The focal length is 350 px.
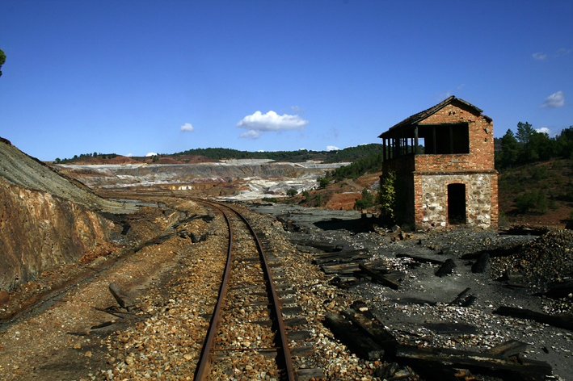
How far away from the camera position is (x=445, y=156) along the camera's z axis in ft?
50.7

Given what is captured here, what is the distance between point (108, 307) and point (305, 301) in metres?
3.98

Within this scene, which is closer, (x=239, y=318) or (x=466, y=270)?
(x=239, y=318)

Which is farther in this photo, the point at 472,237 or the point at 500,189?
the point at 500,189

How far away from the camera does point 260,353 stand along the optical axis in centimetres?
500

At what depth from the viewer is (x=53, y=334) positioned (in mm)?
5699

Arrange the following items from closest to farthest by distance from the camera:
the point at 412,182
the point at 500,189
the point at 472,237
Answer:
the point at 472,237, the point at 412,182, the point at 500,189

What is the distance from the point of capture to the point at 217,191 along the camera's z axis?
192 feet

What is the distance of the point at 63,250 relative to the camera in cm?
1049

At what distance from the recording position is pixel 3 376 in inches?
175

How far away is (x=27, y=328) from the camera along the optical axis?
19.1 ft

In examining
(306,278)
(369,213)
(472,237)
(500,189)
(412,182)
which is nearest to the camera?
(306,278)

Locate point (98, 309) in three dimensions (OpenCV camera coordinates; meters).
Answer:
(-3.71, 2.35, 6.82)

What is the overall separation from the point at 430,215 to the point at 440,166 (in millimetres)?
2223

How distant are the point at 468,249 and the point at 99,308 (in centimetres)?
1073

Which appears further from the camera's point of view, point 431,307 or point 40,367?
point 431,307

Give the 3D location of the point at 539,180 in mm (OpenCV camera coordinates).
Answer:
(25911, -1035, 35438)

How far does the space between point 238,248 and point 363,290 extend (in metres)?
6.06

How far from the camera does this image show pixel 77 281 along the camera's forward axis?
9047 millimetres

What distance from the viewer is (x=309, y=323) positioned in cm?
601

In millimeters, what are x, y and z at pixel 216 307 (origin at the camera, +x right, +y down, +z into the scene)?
(-1324, 2215, 6516)

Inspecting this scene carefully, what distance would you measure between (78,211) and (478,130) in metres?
16.8

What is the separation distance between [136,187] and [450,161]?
68.8m
